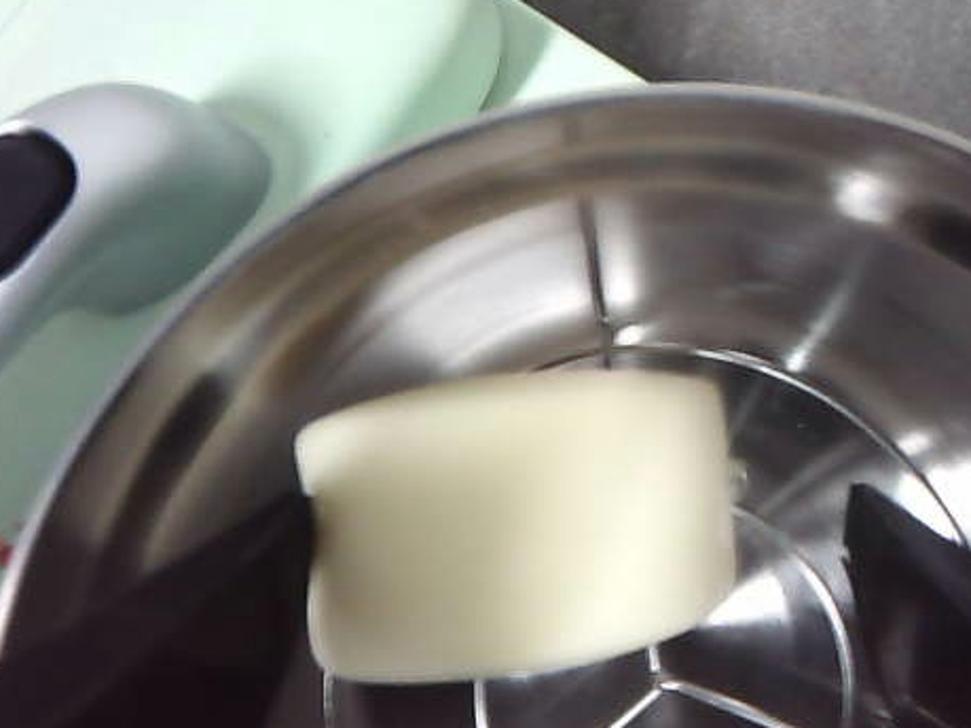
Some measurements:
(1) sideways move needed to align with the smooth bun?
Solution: 0.3 inches to the left
